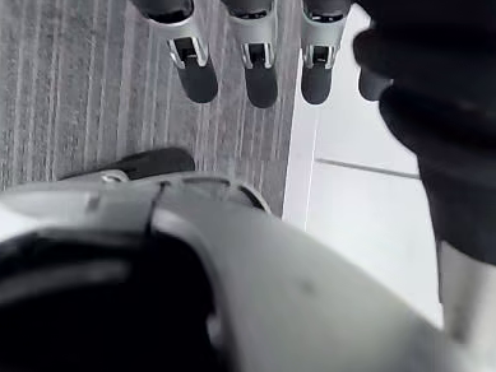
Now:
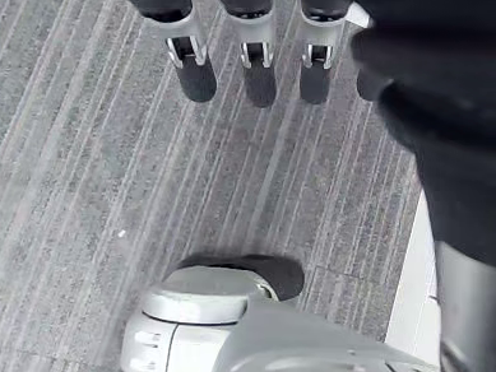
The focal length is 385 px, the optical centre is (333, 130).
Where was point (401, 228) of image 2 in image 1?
[284, 102]
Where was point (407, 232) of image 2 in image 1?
[290, 105]
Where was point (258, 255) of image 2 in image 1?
[137, 154]
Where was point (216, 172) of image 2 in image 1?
[58, 72]
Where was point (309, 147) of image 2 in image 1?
hidden
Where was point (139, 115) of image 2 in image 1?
out of view
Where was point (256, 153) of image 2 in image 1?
[105, 46]
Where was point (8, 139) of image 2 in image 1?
out of view
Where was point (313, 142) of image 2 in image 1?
hidden
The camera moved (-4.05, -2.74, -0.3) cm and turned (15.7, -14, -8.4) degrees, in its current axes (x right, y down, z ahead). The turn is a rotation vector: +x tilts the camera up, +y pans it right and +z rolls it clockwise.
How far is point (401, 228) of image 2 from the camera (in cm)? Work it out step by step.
Match in image 1: (284, 102)
Lens distortion: small
Without the rotation = (284, 102) rotated by (-15.7, 14, 8.4) degrees = (376, 209)
Shift in x = 376 − 401 = -25 px
Pixels from centre = 376 − 333 = 43 px
Depth = (focal length × move right − pixels from centre × move ahead) / shift = (385 × (-4.05) − 43 × (-0.3)) / (-25) = (-1559.25 − (-12.9)) / (-25) = -1546.35 / (-25) = 61.9 cm
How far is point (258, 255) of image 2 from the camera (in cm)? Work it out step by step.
Match in image 1: (137, 154)
Lens distortion: small
Without the rotation = (137, 154) rotated by (-15.7, 14, 8.4) degrees = (230, 236)
Shift in x = 230 − 258 = -28 px
Pixels from centre = 230 − 333 = -103 px
Depth = (focal length × move right − pixels from centre × move ahead) / shift = (385 × (-4.05) − (-103) × (-0.3)) / (-28) = (-1559.25 − 30.9) / (-28) = -1590.15 / (-28) = 56.8 cm
